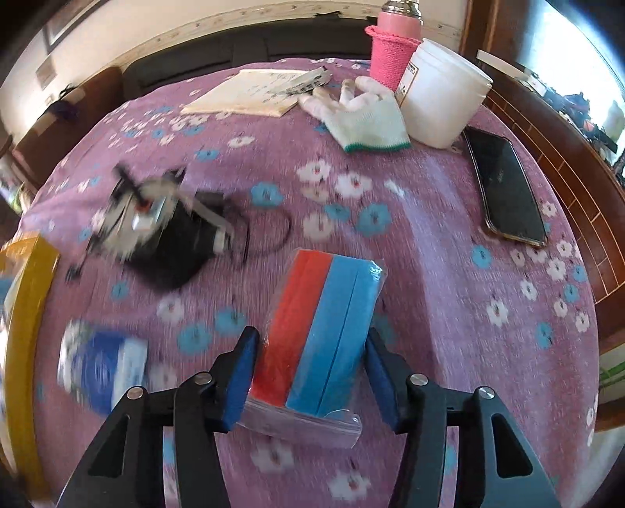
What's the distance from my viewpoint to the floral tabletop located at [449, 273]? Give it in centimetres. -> I'd say 14.1 cm.
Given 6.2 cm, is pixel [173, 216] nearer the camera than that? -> No.
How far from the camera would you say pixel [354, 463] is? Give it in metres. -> 0.093 m.
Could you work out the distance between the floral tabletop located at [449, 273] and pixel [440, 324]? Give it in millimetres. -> It comes to 38 mm.
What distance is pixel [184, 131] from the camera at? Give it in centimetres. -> Its depth is about 24.4 cm.
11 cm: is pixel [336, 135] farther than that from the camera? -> Yes.
